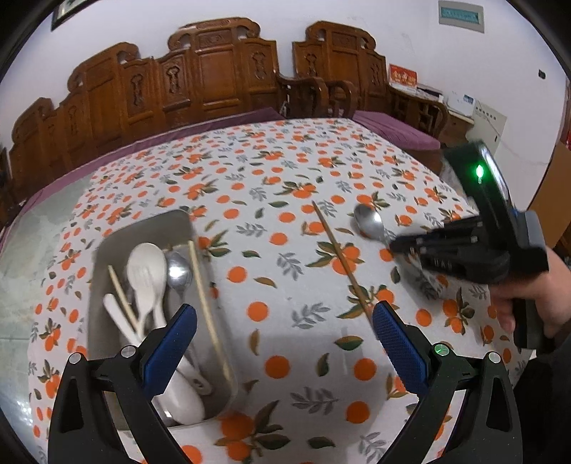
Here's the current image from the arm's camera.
### Camera-wise, point (230, 372) or point (257, 190), which is closer?
point (230, 372)

### What is the distance between point (319, 306) and point (243, 304), measured point to point, in inches?
2.9

### Which one's nearer, point (319, 306) or point (211, 146)?
point (319, 306)

### Could you estimate how far point (346, 149) is from the camera, in inches?
18.0

### What is the depth value of point (243, 304), in inches?
8.1

